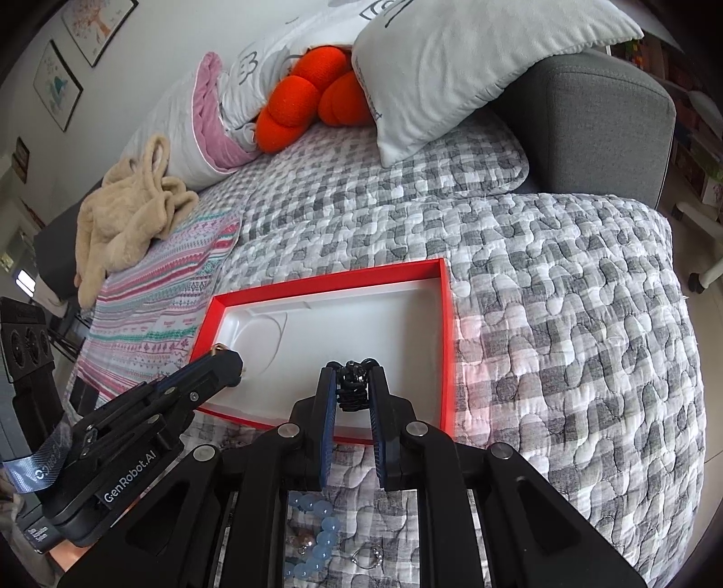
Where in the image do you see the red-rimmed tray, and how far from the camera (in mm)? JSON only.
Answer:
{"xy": [445, 344], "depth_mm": 114}

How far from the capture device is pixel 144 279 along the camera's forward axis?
2.050 ft

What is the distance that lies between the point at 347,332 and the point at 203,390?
91mm

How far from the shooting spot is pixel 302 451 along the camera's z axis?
6.9 centimetres

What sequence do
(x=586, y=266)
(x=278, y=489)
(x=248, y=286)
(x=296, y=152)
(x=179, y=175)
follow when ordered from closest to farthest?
(x=278, y=489), (x=586, y=266), (x=248, y=286), (x=296, y=152), (x=179, y=175)

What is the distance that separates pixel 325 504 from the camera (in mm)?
143

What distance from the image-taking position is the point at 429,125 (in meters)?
0.27

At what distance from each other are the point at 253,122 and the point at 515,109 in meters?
0.73

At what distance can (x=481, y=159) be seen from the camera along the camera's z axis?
0.28 meters

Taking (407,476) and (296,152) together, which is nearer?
(407,476)

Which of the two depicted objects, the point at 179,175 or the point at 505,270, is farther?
the point at 179,175

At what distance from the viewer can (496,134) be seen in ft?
0.98

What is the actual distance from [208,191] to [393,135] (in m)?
0.72

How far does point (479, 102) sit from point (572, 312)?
0.809 feet

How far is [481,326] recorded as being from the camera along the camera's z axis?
0.559ft

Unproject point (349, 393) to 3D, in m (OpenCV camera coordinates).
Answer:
(-0.002, 0.040, 0.123)

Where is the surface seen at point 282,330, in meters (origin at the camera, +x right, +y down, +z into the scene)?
(-0.050, 0.017, 0.190)

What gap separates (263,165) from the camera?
27.92 inches
